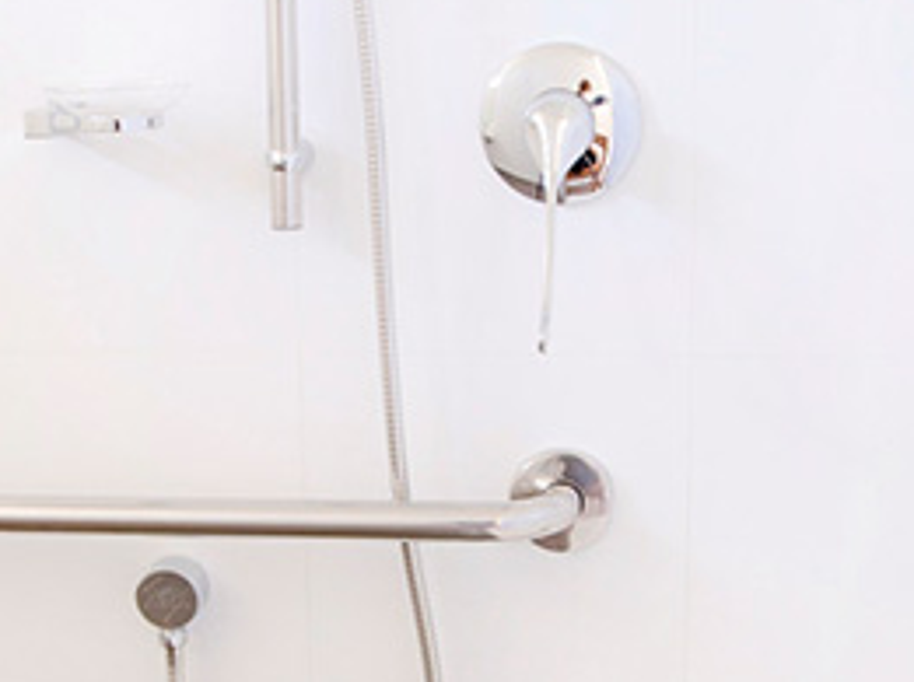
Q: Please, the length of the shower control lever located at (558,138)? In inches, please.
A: 9.7
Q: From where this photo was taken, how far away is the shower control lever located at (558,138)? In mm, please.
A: 2310
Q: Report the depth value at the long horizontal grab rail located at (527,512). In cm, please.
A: 234.8
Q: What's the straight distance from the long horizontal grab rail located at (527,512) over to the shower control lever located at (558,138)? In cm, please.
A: 30.0
